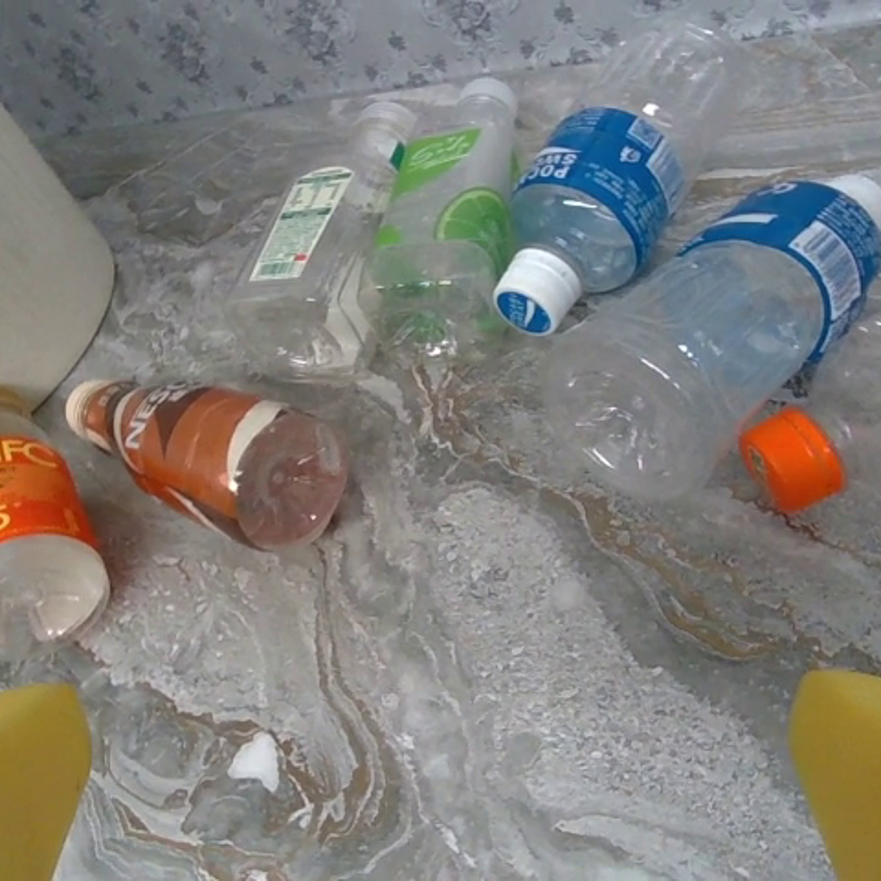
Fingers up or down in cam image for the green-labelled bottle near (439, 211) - Up
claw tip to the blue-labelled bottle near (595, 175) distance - 23.9 cm
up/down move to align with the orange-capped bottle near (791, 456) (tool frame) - Down 2.4 cm
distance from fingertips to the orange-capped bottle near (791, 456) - 16.6 cm
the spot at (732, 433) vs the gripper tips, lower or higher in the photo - Higher
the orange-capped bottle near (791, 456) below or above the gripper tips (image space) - Above
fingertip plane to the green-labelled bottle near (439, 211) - 24.3 cm
